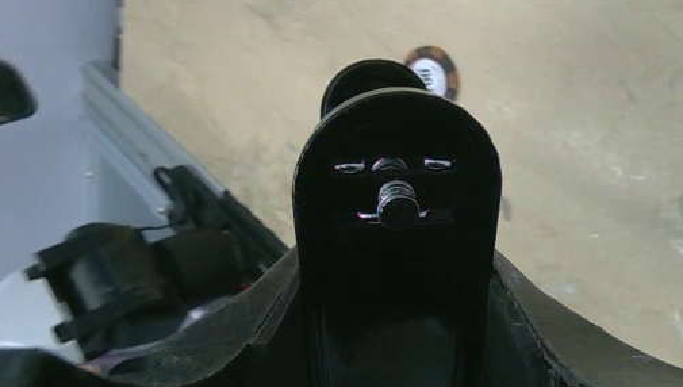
### The spot at pixel (360, 52) nearer to the lens than the spot at pixel (574, 383)?
(A) No
(B) Yes
A

### How far from the camera would you say the spot at pixel (269, 230) is?
(A) 84 centimetres
(B) 49 centimetres
B

### Q: distance between the spot at pixel (386, 148) and the spot at pixel (214, 62)?
(A) 20 centimetres
(B) 41 centimetres
(C) 168 centimetres
(D) 83 centimetres
B

### Is it the spot at pixel (386, 148) or the spot at pixel (446, 27) that's farther from the camera?
(A) the spot at pixel (446, 27)
(B) the spot at pixel (386, 148)
A

### Please determine whether the spot at pixel (214, 62) is closer to the camera than the spot at pixel (83, 62).
(A) Yes
(B) No
A

